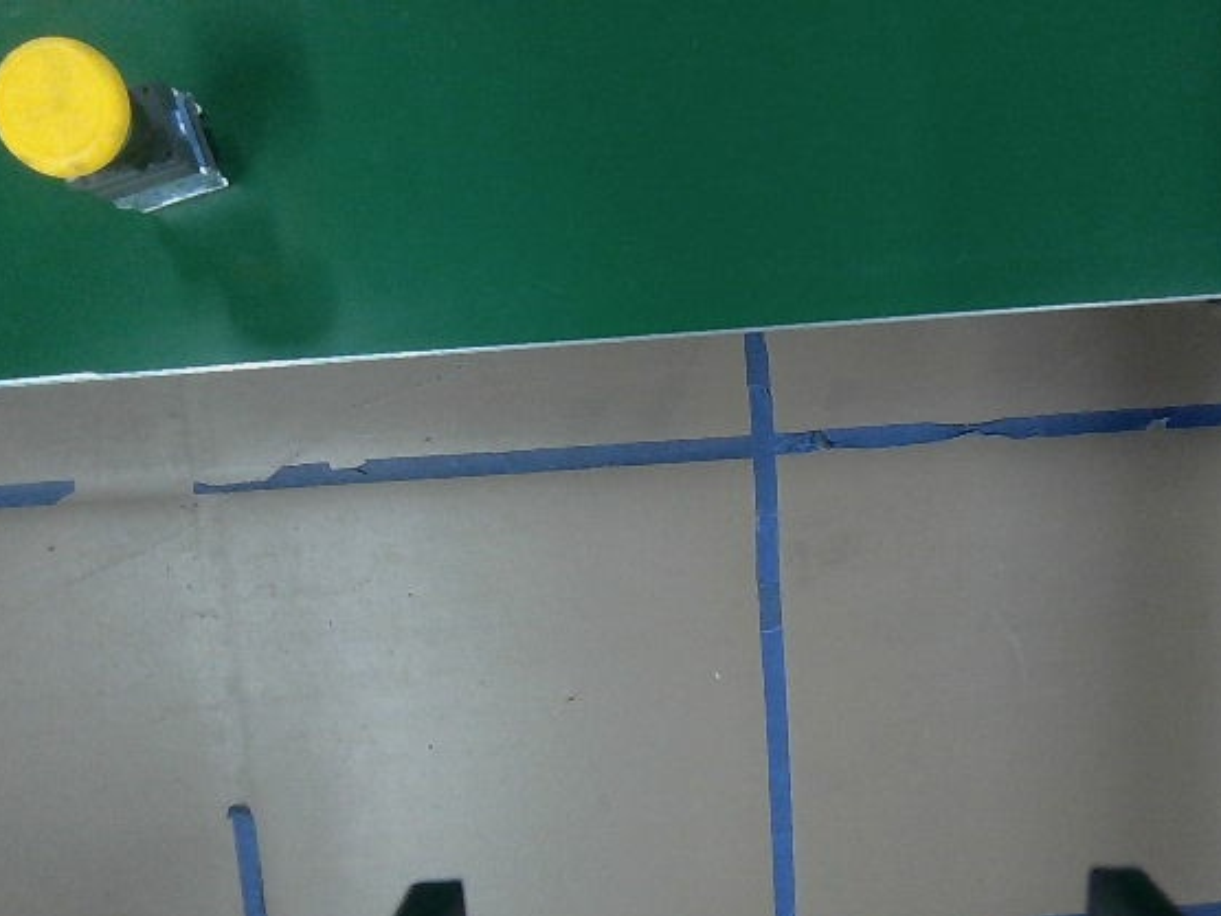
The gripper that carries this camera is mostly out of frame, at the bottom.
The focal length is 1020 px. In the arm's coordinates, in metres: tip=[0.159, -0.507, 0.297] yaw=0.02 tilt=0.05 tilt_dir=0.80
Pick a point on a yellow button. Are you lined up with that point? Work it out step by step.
Yellow button: pixel (62, 110)
Where the gripper would land: (697, 606)
Gap right in the image ≈ -0.187 m
Gap up in the image ≈ 0.175 m
Image right, in the arm's axes = (cos(yaw), sin(yaw)) = (cos(0.02), sin(0.02)) = (1.000, 0.020)
Image up, in the arm's axes = (-sin(yaw), cos(yaw)) = (-0.020, 1.000)
Move = gap right × image right + gap up × image up = -0.187 × (1.000, 0.020) + 0.175 × (-0.020, 1.000) = (-0.191, 0.171) m
Target = tip + move = (0.159, -0.507) + (-0.191, 0.171) = (-0.032, -0.336) m
Length of the move = √((-0.191)² + 0.171²) = 0.256 m
Lined up (within 0.02 m)? 0.256 ≥ 0.02, so no
